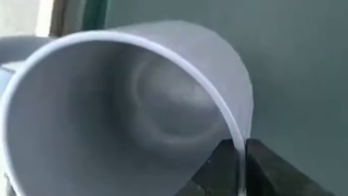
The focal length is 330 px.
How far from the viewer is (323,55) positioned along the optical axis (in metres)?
0.240

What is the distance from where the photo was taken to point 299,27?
24.4cm

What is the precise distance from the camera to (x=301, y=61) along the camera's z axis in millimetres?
245

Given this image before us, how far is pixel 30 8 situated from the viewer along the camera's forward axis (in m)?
1.275

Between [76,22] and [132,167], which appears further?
[76,22]

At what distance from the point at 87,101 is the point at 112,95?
0.018 meters

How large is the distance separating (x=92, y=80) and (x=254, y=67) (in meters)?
0.143

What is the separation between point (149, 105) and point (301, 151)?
0.137m

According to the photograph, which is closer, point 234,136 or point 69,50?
point 234,136

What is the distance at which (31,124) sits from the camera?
13.1 centimetres

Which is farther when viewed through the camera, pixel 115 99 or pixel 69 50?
pixel 115 99

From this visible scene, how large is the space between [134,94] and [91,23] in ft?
0.409

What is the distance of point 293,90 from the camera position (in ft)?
0.813

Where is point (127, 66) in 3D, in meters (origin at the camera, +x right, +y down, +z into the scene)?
(-0.023, -0.016, 0.172)

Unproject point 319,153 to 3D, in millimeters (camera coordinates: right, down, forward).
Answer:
(114, 43, 244)

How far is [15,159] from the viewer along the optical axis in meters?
0.125

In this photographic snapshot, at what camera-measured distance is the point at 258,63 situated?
25.4 cm

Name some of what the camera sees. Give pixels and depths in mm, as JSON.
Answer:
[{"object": "mug", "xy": [121, 105], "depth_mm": 178}]
